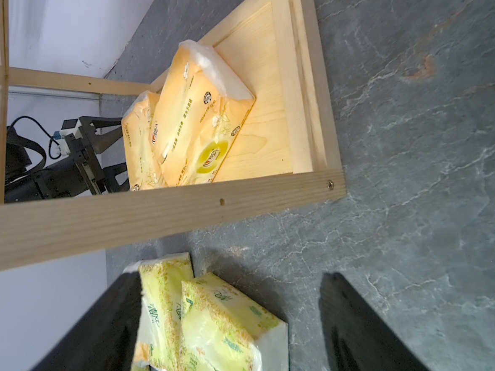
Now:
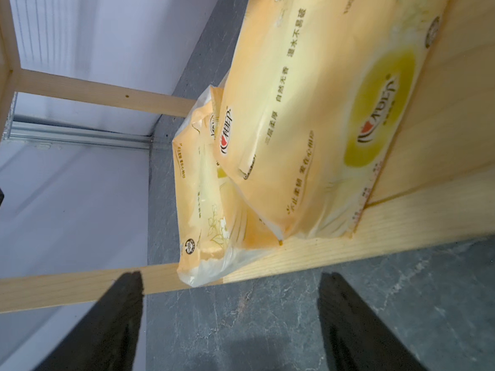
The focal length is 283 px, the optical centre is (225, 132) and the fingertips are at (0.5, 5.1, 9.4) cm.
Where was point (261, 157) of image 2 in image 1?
[169, 156]
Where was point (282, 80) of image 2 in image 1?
[180, 126]
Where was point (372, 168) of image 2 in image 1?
[211, 173]
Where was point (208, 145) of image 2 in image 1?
[145, 128]
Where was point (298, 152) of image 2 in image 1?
[182, 163]
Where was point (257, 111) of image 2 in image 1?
[169, 133]
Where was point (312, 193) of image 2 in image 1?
[186, 181]
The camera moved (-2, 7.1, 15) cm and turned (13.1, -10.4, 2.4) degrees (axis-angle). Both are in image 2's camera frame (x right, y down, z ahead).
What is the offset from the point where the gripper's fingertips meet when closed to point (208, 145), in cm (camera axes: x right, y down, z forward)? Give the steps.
In image 1: (145, 128)
Lens distortion: small
Without the rotation = (145, 128) rotated by (-13.1, 10.4, -2.4) degrees = (199, 195)
Disparity in y = 195 - 145 = 50 px
Pixels from centre = 195 - 132 = 63 px
Depth = (focal length × move down - pixels from centre × move ahead) / disparity = (283 × 7.1 - 63 × 15) / 50 = (2009.3 - 945) / 50 = 1064.3 / 50 = 21.3 cm
Right of the camera = (x - centre x) × depth / focal length = (208 - 225) × 21.3 / 283 = -1.3 cm
Down from the camera = (y - centre y) × depth / focal length = (145 - 132) × 21.3 / 283 = 1.0 cm
Offset = (right, down, depth) - fingertips = (-1.3, 1.0, 21.3) - (0.5, 5.1, 9.4) = (-1.8, -4.1, 11.9) cm
Would closing now pinch that exact spot? no
